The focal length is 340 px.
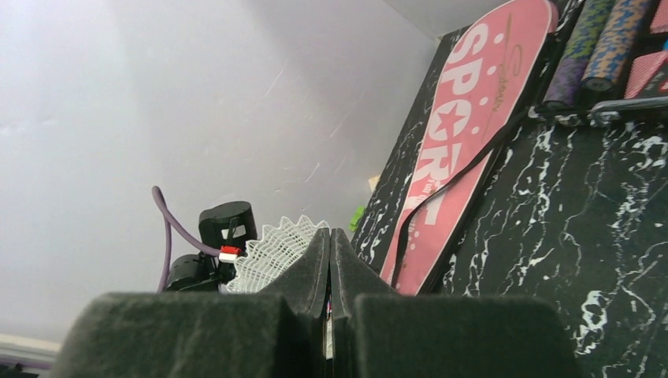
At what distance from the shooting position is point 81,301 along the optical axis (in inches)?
27.35

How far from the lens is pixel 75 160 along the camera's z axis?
65.6 centimetres

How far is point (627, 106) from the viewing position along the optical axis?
0.382 meters

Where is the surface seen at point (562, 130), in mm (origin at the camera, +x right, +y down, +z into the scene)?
(331, -91, 490)

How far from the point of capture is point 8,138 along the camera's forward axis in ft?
2.008

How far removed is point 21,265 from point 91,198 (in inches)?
6.93

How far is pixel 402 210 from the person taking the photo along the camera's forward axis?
2.388 ft

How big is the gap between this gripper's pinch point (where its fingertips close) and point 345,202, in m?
0.757

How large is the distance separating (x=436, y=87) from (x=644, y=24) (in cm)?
41.7

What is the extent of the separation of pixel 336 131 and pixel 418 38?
352 millimetres

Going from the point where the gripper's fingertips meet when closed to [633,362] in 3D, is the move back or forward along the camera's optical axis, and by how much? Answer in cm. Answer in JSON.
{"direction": "forward", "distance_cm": 17.6}

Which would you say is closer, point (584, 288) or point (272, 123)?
point (584, 288)

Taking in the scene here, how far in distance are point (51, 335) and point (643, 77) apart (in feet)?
3.528

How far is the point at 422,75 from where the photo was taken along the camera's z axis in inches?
37.18

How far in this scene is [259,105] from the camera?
30.67 inches

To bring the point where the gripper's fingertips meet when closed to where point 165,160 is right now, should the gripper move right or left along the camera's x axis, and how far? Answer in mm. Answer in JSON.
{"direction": "left", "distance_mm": 357}

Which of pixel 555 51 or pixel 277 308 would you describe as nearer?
pixel 277 308

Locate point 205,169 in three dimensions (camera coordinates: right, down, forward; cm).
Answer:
(-28.6, -5.1, 75.2)

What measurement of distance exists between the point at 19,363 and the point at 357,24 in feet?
3.298

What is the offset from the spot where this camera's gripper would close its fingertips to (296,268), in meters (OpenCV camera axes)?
(-0.009, 0.002, -0.051)

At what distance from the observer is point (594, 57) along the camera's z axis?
1.456 ft

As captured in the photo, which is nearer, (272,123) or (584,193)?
(584,193)

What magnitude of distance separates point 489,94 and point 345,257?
0.631m

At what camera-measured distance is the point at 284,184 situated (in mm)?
830

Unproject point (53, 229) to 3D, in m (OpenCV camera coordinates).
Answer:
(-0.551, 0.072, 0.659)

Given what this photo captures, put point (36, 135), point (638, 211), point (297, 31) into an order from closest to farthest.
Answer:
point (638, 211)
point (36, 135)
point (297, 31)

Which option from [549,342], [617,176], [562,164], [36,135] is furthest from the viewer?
[36,135]
